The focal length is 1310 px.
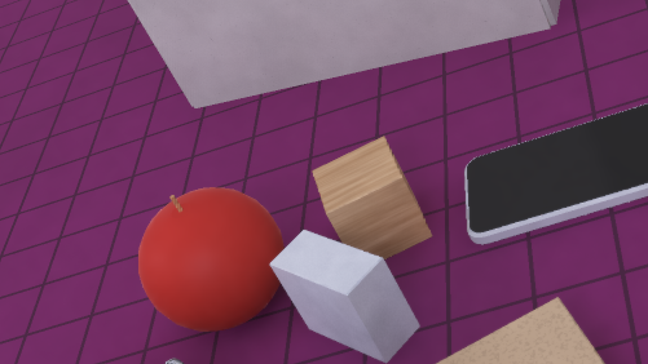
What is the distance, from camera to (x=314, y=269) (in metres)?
0.651

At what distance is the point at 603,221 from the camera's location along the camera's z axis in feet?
2.181

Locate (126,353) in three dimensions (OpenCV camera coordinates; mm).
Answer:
(-111, 96, 753)

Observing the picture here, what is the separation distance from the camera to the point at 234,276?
685 mm

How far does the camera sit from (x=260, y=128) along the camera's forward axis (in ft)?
2.890

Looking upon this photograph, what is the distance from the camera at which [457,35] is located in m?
0.845

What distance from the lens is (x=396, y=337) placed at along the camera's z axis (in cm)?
65.4

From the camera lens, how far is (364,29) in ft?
2.819

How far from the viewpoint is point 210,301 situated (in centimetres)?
68.7

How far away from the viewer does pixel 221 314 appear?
0.694 metres
